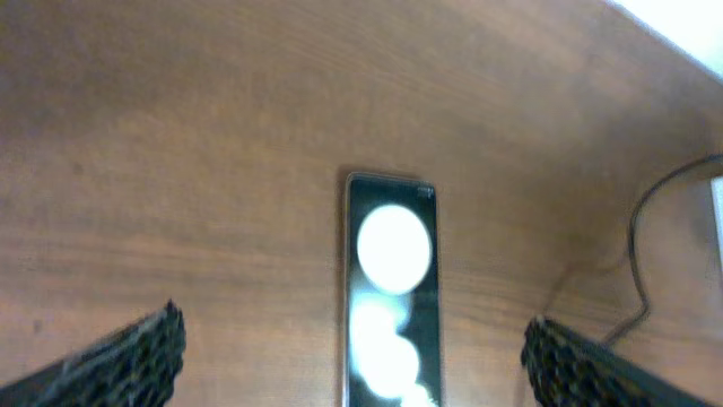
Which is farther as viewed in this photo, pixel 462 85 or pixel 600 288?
pixel 600 288

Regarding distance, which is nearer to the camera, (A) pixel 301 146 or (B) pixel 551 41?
(A) pixel 301 146

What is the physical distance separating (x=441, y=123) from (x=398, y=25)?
0.088 metres

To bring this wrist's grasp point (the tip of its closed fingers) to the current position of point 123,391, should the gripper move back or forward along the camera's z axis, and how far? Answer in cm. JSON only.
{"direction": "back", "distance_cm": 2.3}

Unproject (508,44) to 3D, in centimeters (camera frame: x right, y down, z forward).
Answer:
(14.5, -15.8, 36.1)

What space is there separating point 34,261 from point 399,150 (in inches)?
8.64

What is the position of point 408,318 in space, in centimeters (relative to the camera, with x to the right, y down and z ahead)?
(3.1, 7.7, 24.7)

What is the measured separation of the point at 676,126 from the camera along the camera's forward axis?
1.616 feet

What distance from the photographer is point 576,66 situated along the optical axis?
0.410 m

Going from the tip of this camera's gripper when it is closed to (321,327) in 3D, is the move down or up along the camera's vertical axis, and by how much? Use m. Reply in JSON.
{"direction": "down", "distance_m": 0.041}

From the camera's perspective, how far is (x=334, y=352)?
22.2cm

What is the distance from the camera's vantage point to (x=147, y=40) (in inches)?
8.28

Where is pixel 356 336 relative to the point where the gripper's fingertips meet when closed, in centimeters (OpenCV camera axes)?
(-0.3, 4.9, 13.4)

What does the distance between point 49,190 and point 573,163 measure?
0.416m

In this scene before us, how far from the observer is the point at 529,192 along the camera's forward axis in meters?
0.331

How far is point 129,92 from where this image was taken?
20.1 centimetres

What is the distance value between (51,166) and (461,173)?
263 mm

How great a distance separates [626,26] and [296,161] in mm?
511

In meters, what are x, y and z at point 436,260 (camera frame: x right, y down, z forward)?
(0.054, 0.041, 0.266)

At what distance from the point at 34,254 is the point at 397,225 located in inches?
7.76

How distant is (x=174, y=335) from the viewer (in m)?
0.091

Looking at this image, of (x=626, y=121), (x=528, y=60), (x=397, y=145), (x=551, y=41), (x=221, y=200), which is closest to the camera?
(x=221, y=200)

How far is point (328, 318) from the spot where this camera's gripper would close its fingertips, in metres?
0.136

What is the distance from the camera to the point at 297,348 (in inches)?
8.37

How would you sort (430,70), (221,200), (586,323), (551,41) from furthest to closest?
(551,41), (586,323), (430,70), (221,200)

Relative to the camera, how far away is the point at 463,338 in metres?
0.266

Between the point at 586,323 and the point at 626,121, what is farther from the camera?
the point at 626,121
